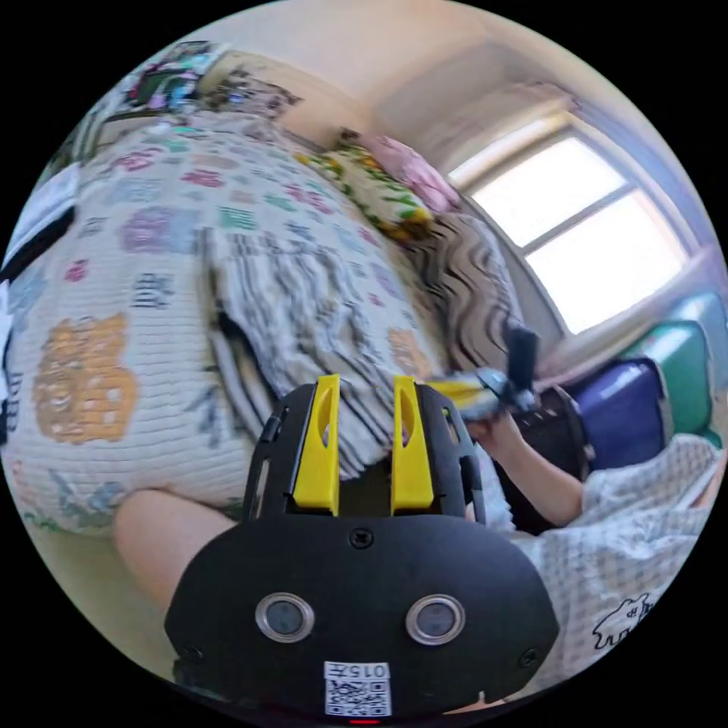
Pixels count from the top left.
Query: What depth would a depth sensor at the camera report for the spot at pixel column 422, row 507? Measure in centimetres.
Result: 6 cm
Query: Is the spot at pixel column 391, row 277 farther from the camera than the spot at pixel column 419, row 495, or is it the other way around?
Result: the spot at pixel column 391, row 277
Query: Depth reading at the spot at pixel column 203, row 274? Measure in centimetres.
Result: 28 cm
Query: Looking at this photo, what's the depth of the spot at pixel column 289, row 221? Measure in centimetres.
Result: 52 cm
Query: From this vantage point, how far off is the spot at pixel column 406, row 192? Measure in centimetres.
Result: 105 cm
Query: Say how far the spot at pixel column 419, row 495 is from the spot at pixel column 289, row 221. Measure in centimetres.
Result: 72 cm
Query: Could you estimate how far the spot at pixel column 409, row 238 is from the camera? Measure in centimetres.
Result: 124 cm
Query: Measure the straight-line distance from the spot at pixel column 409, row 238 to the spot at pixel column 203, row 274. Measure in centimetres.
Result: 132 cm
